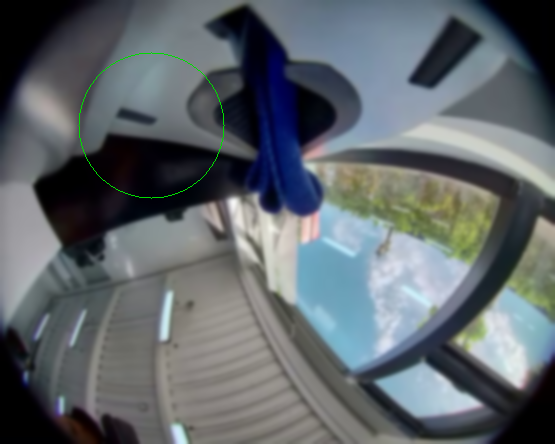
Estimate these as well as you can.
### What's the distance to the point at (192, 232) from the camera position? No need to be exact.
It's 299 centimetres away.

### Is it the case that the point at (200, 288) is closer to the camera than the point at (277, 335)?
No

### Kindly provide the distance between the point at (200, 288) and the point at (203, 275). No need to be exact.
The distance is about 42 centimetres.

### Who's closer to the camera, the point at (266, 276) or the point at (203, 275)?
It looks like the point at (266, 276) is nearer.

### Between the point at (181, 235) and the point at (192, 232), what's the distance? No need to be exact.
About 29 centimetres apart.

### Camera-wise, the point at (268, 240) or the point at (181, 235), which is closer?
Looks like the point at (268, 240).

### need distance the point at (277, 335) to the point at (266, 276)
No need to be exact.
Close to 91 centimetres.

